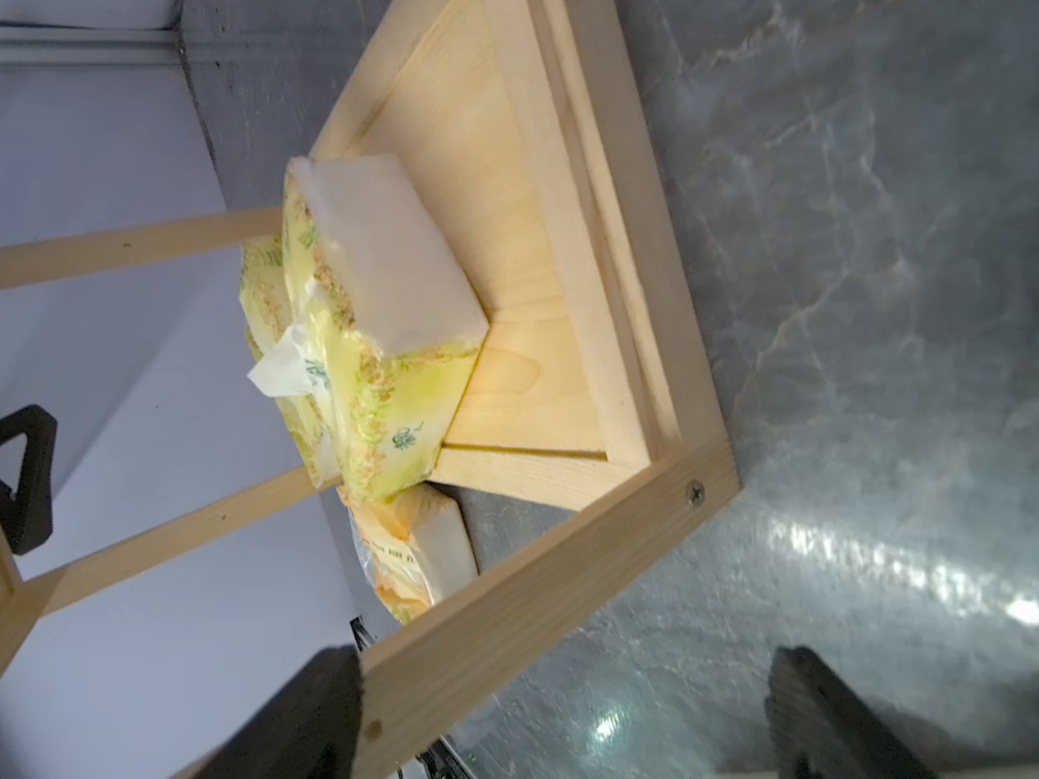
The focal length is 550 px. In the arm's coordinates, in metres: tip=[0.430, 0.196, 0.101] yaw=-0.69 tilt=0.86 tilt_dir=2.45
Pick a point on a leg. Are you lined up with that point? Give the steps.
Leg: at (535, 599)
Going straight down, the gripper lands at: (813, 474)
Gap right in the image ≈ -0.025 m
Gap up in the image ≈ -0.012 m
Image right, in the arm's axes = (cos(yaw), sin(yaw)) = (cos(-0.69), sin(-0.69)) = (0.771, -0.637)
Image up, in the arm's axes = (-sin(yaw), cos(yaw)) = (0.637, 0.771)
Move = gap right × image right + gap up × image up = -0.025 × (0.771, -0.637) + (-0.012) × (0.637, 0.771) = (-0.027, 0.007) m
Goal = tip + move = (0.430, 0.196) + (-0.027, 0.007) = (0.403, 0.203) m
Distance to move = √((-0.027)² + 0.007²) = 0.028 m
Lined up (within 0.02 m)? 0.028 ≥ 0.02, so no
